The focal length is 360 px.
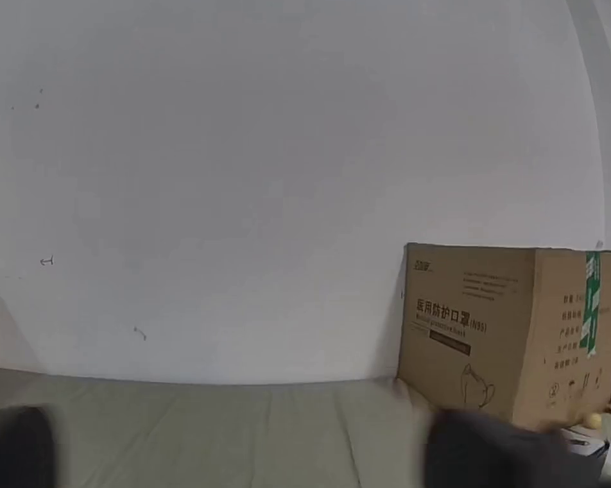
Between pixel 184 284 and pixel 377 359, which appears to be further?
pixel 377 359

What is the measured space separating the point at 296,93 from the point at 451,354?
3.238ft

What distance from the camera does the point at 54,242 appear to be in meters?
1.002

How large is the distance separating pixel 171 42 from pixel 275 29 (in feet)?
1.240

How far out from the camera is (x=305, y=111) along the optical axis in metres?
1.219

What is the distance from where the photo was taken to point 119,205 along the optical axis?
1.063 metres

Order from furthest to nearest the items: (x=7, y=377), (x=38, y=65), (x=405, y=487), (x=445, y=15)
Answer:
1. (x=445, y=15)
2. (x=38, y=65)
3. (x=7, y=377)
4. (x=405, y=487)

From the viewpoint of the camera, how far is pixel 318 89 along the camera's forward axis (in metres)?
1.229

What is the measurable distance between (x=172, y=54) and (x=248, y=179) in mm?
526

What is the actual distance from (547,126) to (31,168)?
225.6 centimetres

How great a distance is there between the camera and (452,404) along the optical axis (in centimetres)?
97.2

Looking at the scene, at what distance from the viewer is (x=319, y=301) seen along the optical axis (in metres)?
1.241

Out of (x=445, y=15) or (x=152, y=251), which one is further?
(x=445, y=15)

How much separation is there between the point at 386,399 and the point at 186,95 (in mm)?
1193

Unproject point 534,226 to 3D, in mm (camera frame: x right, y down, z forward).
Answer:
(1081, -79, 1517)

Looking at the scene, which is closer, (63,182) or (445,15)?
(63,182)

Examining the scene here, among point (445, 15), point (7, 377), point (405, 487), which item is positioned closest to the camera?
point (405, 487)

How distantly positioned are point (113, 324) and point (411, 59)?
148.8 centimetres

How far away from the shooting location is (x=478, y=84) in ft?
4.643

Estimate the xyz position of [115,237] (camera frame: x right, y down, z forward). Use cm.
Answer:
(-60.5, -2.0, 106.1)

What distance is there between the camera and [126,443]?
2.232ft

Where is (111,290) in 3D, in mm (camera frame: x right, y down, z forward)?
(-622, 153, 1057)

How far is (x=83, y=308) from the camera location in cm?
103.0
